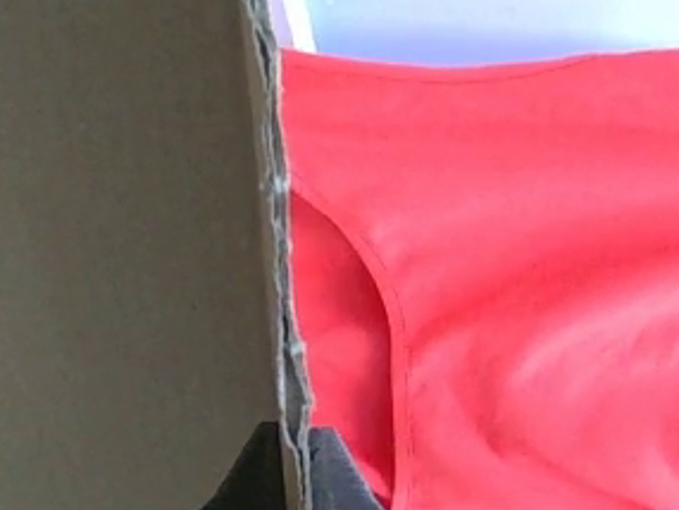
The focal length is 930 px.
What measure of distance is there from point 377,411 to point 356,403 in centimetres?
1.3

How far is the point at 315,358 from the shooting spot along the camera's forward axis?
53.8 cm

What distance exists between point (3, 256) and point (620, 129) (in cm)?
37.6

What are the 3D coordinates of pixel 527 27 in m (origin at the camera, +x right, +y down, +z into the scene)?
(0.133, -0.160, 0.675)

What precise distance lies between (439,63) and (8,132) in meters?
0.588

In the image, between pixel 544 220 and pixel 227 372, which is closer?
pixel 227 372

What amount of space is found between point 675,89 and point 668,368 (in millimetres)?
143

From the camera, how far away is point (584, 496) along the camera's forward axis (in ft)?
1.649

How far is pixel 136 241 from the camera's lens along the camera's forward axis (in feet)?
0.507

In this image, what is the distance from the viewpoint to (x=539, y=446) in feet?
1.650

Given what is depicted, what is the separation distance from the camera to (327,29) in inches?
27.83

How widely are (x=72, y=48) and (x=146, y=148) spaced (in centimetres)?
1.9

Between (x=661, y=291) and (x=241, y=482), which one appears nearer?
(x=241, y=482)

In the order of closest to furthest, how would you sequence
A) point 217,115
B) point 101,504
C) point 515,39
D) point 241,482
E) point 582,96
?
point 241,482 → point 217,115 → point 101,504 → point 582,96 → point 515,39

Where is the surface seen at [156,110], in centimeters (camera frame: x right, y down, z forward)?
(-2.9, -2.3, 14.7)

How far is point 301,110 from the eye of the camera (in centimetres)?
50.7

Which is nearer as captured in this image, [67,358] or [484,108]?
[67,358]

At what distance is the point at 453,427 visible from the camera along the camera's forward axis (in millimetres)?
511

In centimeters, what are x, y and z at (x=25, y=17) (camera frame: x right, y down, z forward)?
(-4.9, -3.7, 14.6)

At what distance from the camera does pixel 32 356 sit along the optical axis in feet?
0.540

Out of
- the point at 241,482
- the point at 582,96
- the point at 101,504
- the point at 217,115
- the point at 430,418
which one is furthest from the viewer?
the point at 430,418

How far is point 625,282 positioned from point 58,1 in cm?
38.9

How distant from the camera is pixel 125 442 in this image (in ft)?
0.553
